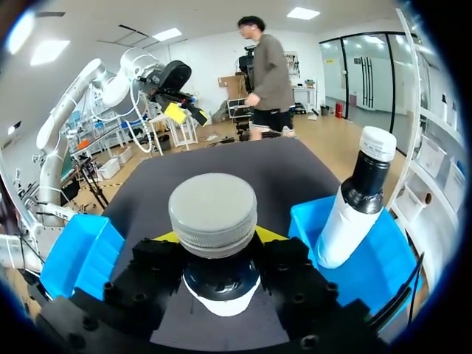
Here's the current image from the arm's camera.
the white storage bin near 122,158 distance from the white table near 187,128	57 inches
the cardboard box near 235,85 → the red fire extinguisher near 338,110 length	108 inches
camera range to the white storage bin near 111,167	88 inches
